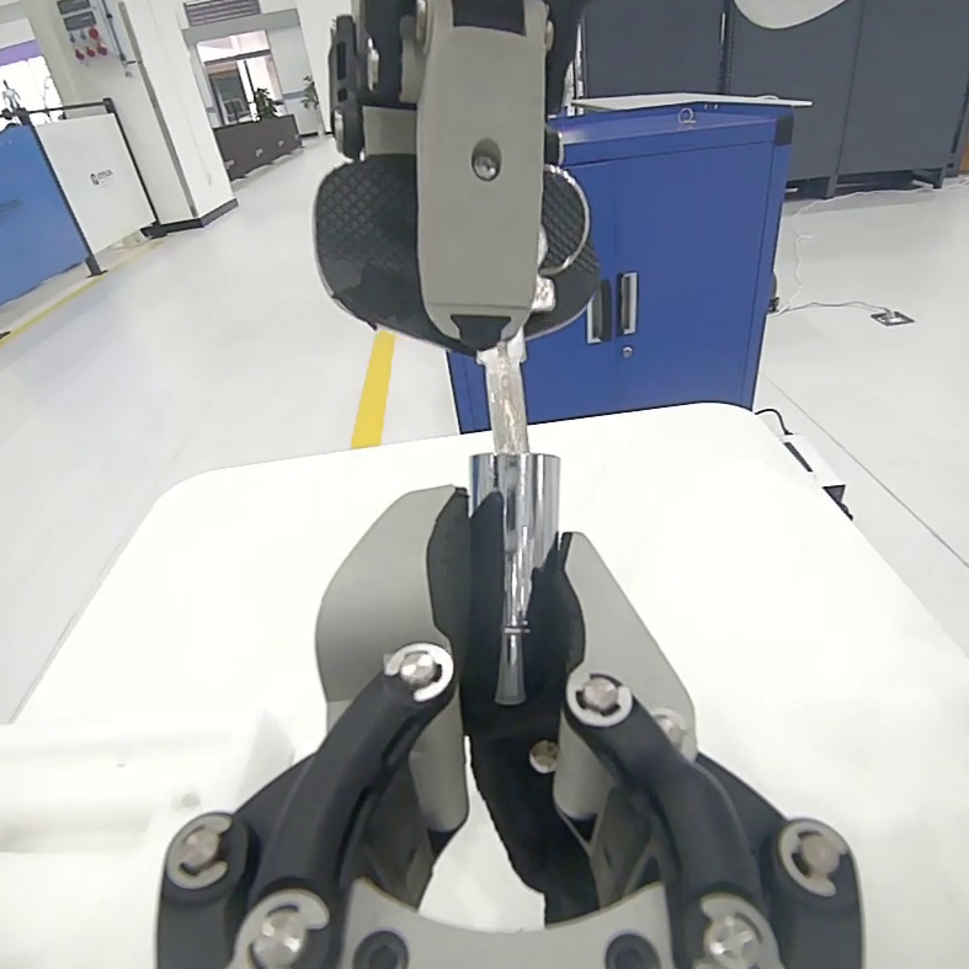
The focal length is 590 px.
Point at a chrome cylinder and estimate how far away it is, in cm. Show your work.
Pixel: (527, 480)
Endpoints: (510, 704), (515, 454)
Apparent size = √((515 − 510)² + (704 − 454)²) = 250 px
Real size ≈ 4.8 cm
Distance from the camera = focal length × real size / apparent size = 590 × 4.8 / 250 = 11.3 cm
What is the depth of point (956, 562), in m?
1.298
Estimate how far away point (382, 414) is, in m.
2.055
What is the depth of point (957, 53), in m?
3.401
